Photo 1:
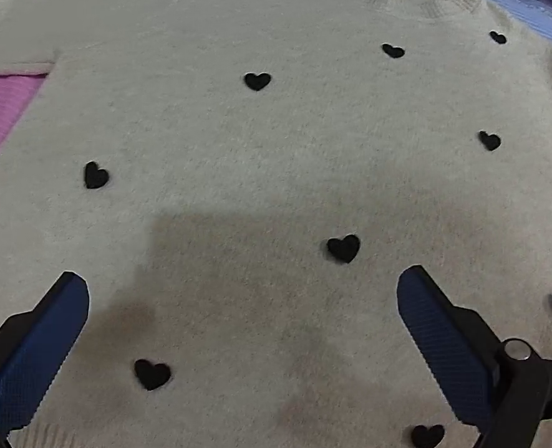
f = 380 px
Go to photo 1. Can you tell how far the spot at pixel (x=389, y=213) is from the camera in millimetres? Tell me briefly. About 228 mm from the camera.
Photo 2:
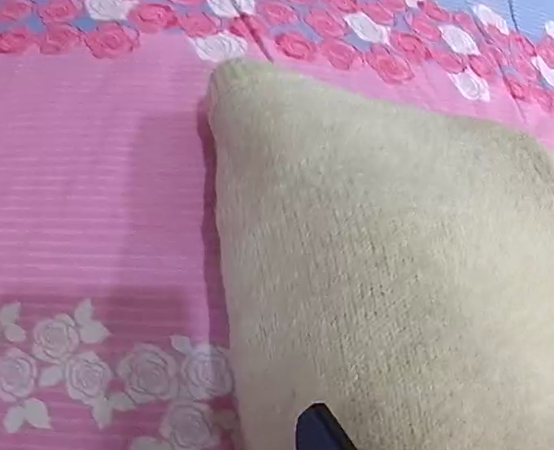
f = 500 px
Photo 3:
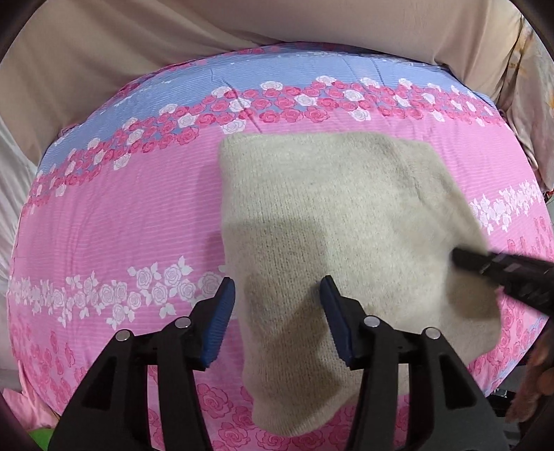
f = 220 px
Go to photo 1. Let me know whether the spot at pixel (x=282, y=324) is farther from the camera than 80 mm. Yes.
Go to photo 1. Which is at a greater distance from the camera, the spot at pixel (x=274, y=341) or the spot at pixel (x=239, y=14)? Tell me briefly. The spot at pixel (x=239, y=14), I'd say.
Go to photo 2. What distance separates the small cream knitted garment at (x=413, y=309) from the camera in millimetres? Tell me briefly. 161 mm.
